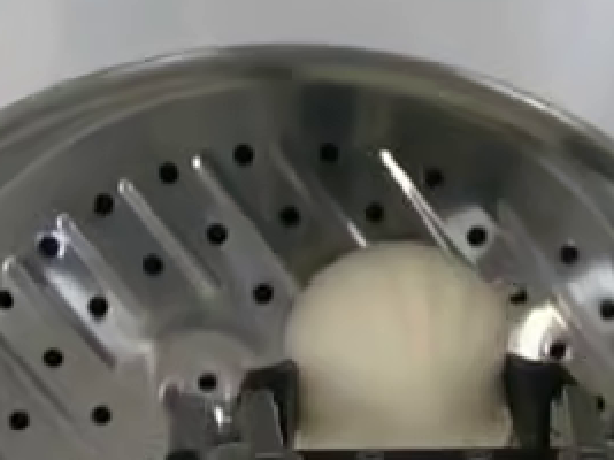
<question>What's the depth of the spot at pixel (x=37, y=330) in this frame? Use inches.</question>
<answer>It's 10.1in away.</answer>
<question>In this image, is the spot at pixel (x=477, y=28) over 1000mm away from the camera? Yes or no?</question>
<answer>no</answer>
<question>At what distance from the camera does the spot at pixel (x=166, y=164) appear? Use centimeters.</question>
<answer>Roughly 24.5cm from the viewpoint.</answer>
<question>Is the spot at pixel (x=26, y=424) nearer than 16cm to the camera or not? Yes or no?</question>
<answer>no</answer>
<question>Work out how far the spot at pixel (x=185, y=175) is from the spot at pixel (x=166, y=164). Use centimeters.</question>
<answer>It's about 0.7cm.</answer>
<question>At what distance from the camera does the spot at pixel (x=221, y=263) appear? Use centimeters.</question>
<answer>That's 25.1cm.</answer>
